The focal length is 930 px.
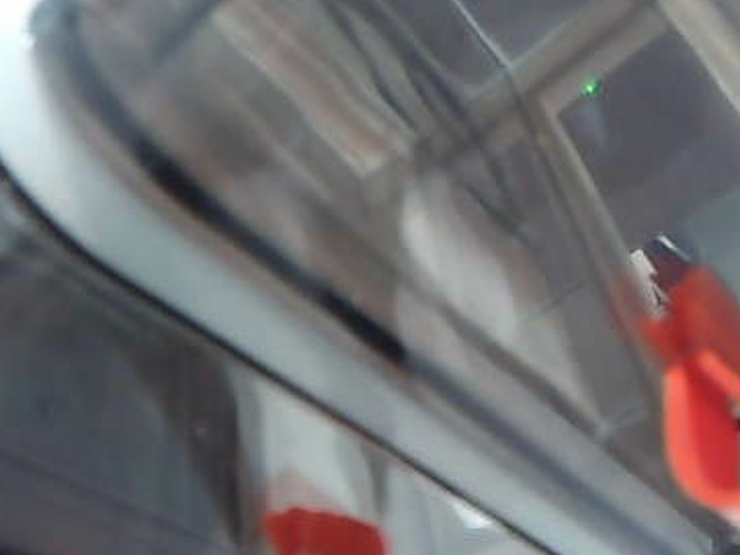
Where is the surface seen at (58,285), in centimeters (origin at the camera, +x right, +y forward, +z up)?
(-2.7, 8.2, -0.1)

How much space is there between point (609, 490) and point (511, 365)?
0.026 meters

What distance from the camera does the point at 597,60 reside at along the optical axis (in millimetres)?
76

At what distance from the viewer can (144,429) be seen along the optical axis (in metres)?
0.095

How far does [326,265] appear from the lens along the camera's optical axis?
0.085 m

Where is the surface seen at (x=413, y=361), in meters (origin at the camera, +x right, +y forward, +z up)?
(0.004, 0.092, -0.008)

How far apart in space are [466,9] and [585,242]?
0.086ft

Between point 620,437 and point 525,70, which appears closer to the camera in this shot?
point 525,70

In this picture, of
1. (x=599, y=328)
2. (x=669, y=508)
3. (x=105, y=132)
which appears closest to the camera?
(x=105, y=132)

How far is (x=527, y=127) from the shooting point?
7.9 centimetres

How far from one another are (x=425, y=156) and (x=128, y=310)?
3.0cm

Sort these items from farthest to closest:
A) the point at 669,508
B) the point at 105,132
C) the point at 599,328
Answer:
the point at 669,508
the point at 599,328
the point at 105,132

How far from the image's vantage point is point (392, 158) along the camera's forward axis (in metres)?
0.080

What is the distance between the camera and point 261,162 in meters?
0.079

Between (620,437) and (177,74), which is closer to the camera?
(177,74)

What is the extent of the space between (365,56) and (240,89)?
10 mm

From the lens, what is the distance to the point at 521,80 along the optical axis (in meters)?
0.077

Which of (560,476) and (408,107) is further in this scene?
(560,476)

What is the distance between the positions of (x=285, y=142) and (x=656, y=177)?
3.4 centimetres

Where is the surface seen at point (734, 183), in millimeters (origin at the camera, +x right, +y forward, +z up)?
(34, 85, 9)

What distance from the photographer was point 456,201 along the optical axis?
0.272ft

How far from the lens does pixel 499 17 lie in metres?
0.074

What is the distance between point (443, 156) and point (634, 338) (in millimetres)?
31
